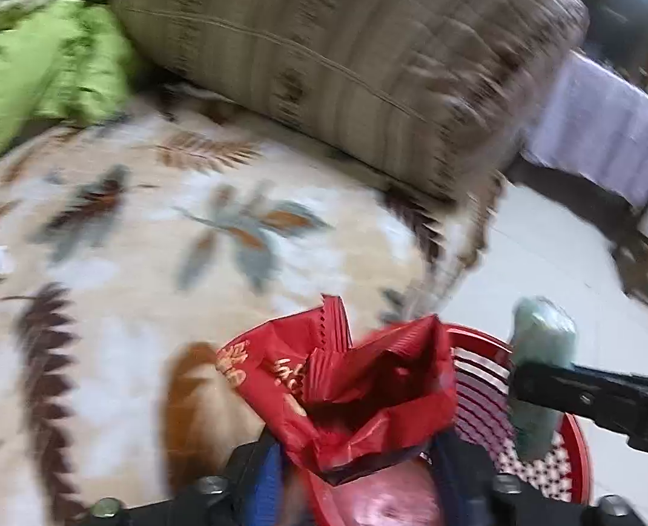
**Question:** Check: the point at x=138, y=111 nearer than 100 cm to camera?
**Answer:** Yes

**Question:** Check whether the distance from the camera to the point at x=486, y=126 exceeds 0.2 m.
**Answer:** Yes

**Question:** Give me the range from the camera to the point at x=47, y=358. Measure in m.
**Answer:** About 0.203 m

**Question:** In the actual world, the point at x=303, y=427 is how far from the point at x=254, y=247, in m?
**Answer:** About 0.243 m

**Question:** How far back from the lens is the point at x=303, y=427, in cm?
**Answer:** About 8.8 cm

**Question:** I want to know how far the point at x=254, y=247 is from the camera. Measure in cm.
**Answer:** About 31.9 cm

